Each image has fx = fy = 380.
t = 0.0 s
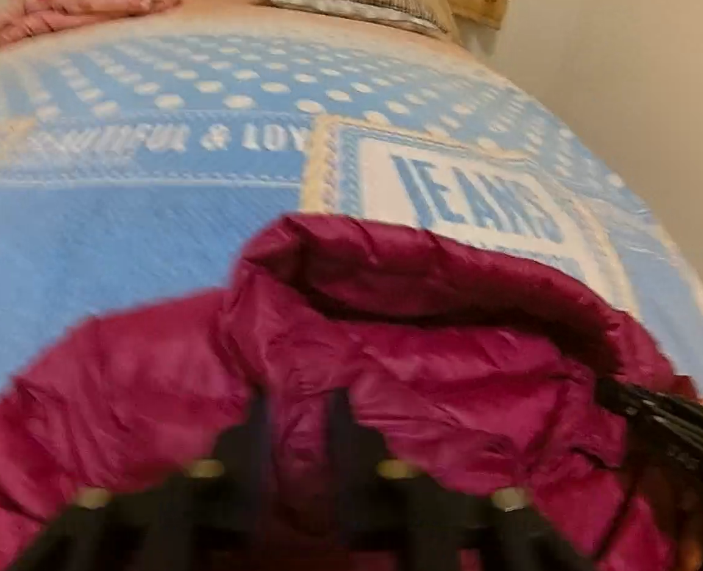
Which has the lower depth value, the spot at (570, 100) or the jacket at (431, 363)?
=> jacket at (431, 363)
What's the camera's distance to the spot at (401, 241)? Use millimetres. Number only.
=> 155
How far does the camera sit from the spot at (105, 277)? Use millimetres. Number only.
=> 169
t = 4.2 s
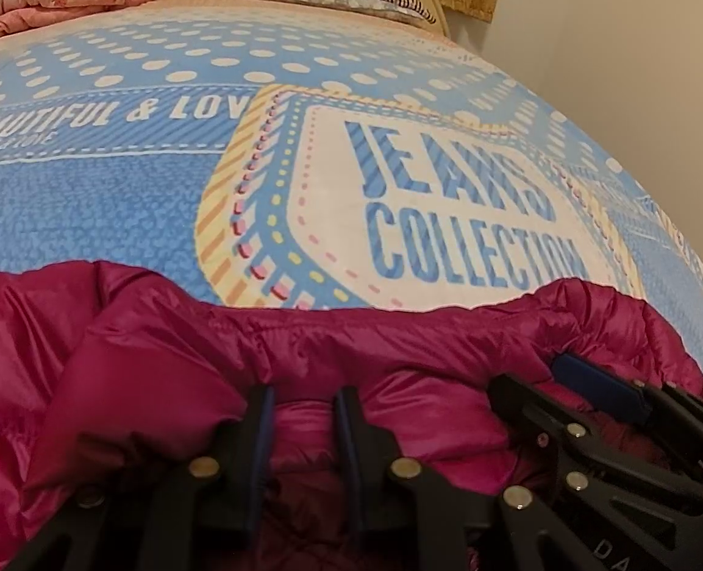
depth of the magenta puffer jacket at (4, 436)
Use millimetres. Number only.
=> 71
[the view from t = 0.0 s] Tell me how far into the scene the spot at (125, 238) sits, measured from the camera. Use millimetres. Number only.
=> 189
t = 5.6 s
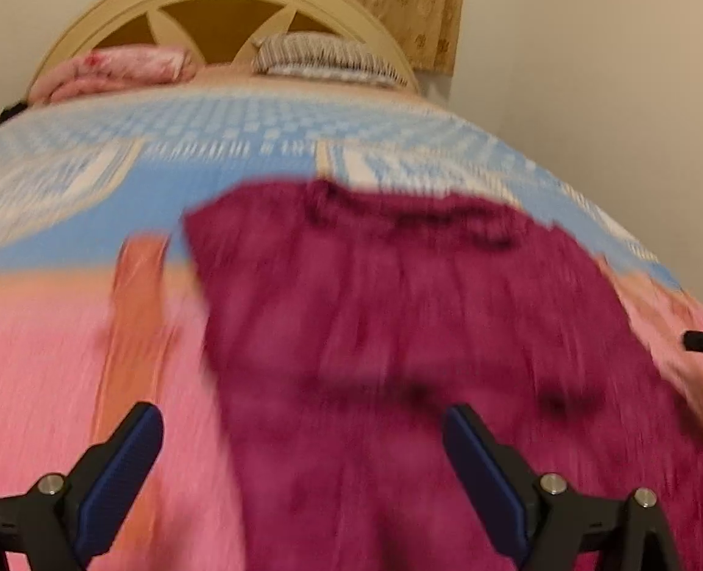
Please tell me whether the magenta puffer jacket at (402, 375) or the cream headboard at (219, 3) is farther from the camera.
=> cream headboard
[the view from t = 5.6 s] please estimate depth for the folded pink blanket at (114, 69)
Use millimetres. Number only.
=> 859
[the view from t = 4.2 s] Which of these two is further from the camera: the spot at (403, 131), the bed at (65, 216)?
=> spot at (403, 131)
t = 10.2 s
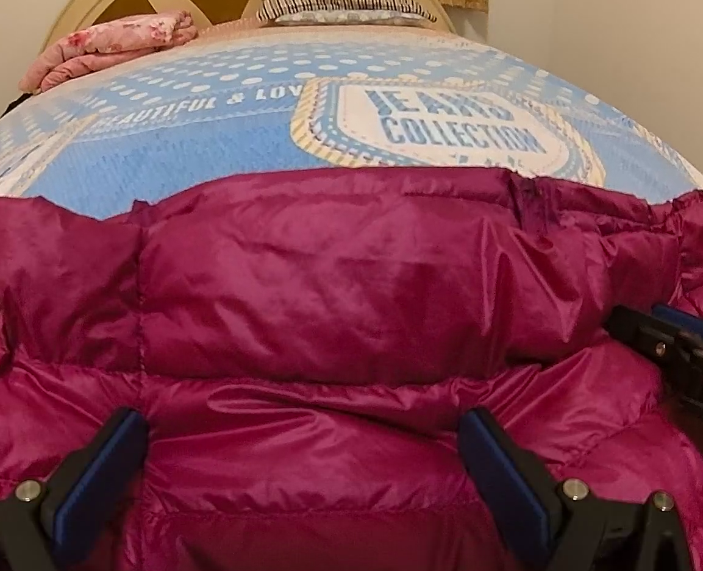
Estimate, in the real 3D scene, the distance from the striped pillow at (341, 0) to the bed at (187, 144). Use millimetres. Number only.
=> 1113
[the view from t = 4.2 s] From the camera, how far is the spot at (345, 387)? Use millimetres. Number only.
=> 117
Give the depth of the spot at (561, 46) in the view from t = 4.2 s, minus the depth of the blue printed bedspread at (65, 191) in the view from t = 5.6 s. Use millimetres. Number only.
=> 936
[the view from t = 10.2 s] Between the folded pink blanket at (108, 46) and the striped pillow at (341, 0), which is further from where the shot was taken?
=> striped pillow
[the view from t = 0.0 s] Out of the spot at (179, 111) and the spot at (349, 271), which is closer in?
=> spot at (349, 271)
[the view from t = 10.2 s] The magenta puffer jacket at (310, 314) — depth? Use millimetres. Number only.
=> 107
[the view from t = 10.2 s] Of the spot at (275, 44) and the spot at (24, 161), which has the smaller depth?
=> spot at (24, 161)
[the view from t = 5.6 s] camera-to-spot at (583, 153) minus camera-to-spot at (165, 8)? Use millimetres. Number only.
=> 317
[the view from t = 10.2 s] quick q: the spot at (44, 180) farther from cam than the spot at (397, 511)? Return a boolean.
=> true
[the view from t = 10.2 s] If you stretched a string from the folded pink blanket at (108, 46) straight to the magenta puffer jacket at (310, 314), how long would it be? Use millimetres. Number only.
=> 1164
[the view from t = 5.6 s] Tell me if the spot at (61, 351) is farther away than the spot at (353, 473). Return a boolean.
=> true
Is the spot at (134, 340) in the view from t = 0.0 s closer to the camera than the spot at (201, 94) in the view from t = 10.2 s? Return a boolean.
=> true
